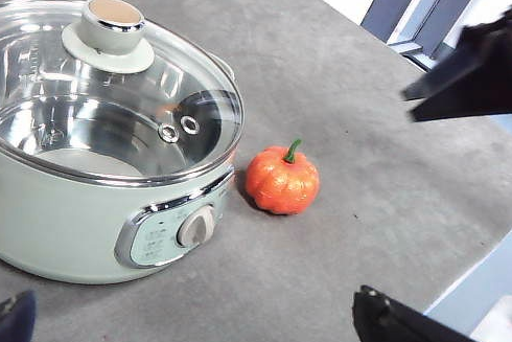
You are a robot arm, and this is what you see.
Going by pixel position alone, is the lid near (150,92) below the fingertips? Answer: no
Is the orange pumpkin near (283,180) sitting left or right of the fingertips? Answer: right
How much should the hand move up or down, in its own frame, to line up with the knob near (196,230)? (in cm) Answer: down by 8 centimeters
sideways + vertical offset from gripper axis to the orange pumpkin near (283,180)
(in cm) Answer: right by 9 centimeters, down by 8 centimeters
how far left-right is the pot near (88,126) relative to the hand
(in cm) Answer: left by 11 centimeters
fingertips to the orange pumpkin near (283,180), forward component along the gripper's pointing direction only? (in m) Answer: 0.38 meters
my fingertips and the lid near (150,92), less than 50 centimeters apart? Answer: yes
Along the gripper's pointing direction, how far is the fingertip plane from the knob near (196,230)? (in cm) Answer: 23 centimeters
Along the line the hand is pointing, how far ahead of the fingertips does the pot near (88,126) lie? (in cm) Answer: 38 centimeters
